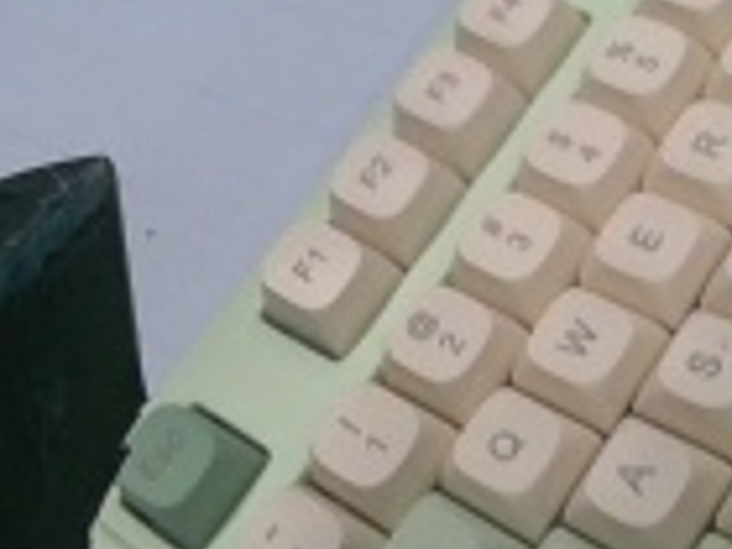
Q: Judging by depth only, is the point at column 546, row 274 nearer to the viewer than the point at column 54, row 525?
A: No
Q: What's the z-distance of the point at column 112, row 13 from the camera (mm)? Leave out the unit.
A: 328
Q: Identify the one closer to the camera: the point at column 687, row 520 or the point at column 316, row 91.
A: point at column 687, row 520
Q: Can you tell how far the point at column 718, row 321 is from the camera (mm)? Leave out the unit.
A: 154
Q: Work out how far the point at column 562, row 175 is from the camera's viewpoint. Report lengths in mm. Leave out the unit.
A: 176
